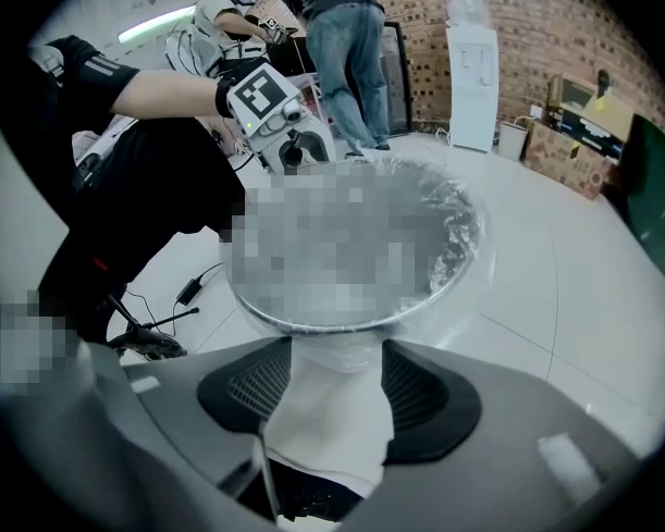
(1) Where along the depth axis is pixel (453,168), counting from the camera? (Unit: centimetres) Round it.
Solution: Depth: 66 cm.
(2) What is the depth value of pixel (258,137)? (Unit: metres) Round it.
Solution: Approximately 0.19 m.
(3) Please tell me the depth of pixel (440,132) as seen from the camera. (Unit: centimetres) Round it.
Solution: Somewhere near 98 cm.
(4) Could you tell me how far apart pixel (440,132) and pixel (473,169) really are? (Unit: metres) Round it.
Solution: Roughly 0.74 m in a straight line.
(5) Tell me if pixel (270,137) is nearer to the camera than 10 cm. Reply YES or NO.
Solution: NO.
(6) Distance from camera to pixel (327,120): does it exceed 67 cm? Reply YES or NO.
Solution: YES.
